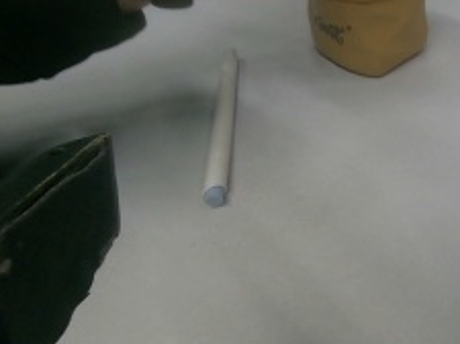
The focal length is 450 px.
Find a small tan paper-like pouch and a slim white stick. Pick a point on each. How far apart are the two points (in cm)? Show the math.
Small tan paper-like pouch: pixel (369, 5), depth ≈ 26.6 cm
Slim white stick: pixel (225, 101), depth ≈ 29.9 cm
Offset in the image plane ≈ 10.6 cm
Depth offset = 29.9 − 26.6 = 3.3 cm
Straight-line distance = √(offset in the image plane² + depth offset²) = √(10.6² + 3.3²) = 11.1 cm
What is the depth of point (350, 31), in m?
0.284
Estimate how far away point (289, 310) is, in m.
0.193
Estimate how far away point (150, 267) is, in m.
0.223
